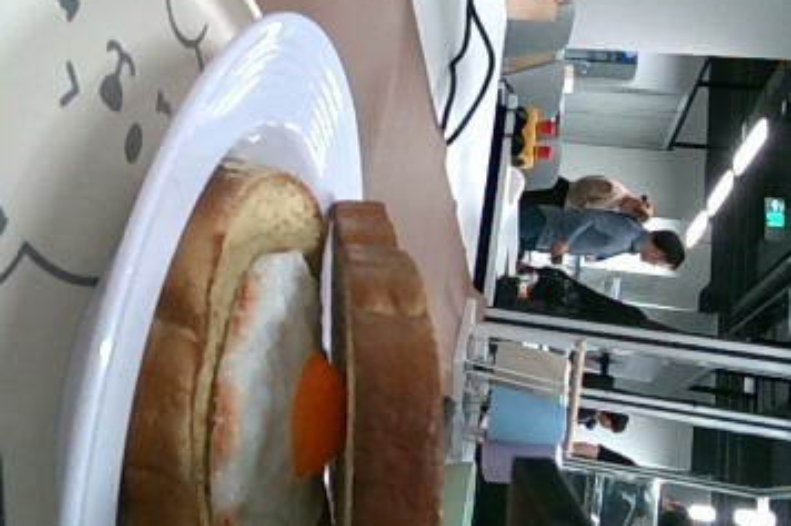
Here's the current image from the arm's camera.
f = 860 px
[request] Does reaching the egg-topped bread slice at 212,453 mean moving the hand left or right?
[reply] Left
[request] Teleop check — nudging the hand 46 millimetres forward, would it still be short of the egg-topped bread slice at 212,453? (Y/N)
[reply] N
